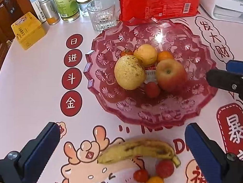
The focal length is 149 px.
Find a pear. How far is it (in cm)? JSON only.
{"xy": [129, 72], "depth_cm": 27.4}
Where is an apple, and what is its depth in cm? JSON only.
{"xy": [170, 75], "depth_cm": 27.3}
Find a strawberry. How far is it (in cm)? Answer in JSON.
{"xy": [152, 89], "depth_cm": 28.8}
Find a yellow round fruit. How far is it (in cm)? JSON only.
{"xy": [147, 54], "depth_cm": 31.2}
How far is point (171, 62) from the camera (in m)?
0.28
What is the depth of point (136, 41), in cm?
36.3
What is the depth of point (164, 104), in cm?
27.7
